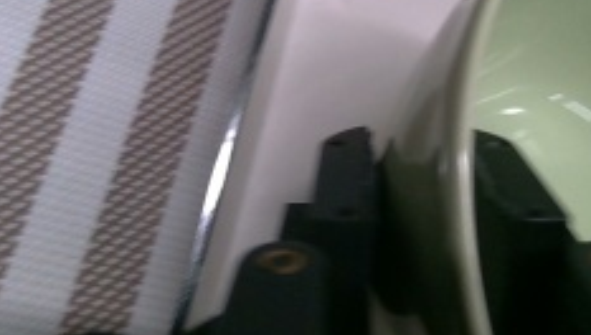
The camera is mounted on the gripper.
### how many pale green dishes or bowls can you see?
There is one, partly in view on the right.

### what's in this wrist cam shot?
A close-up of black gripper fingers on either side of the rim of a pale green bowl-like dish, with a white surface beside it and a brown and white striped woven mat on the left.

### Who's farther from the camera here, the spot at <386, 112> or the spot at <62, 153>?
The spot at <386, 112>

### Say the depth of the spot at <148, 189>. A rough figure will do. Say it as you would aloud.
Twelve centimetres

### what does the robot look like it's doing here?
It looks to be gripping, or about to grip, a pale green dish by its rim.

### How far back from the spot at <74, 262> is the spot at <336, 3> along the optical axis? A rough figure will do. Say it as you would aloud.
Three centimetres

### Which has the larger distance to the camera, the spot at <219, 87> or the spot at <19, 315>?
The spot at <219, 87>

